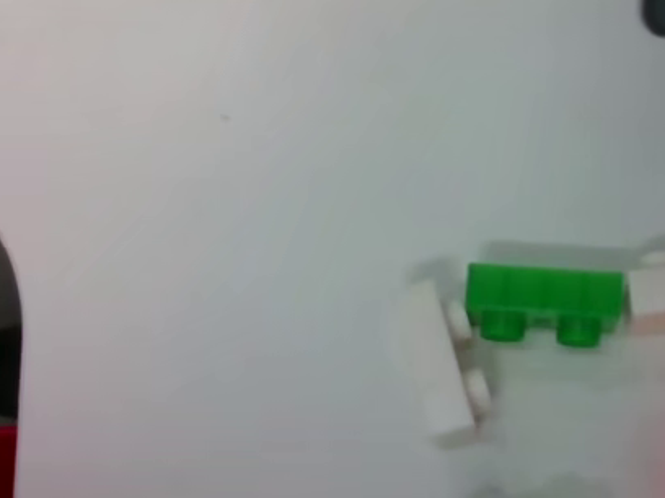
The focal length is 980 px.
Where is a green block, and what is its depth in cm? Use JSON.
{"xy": [509, 298], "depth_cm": 20.0}
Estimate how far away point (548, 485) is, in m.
0.20
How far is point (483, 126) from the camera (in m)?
0.23
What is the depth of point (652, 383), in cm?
20.7
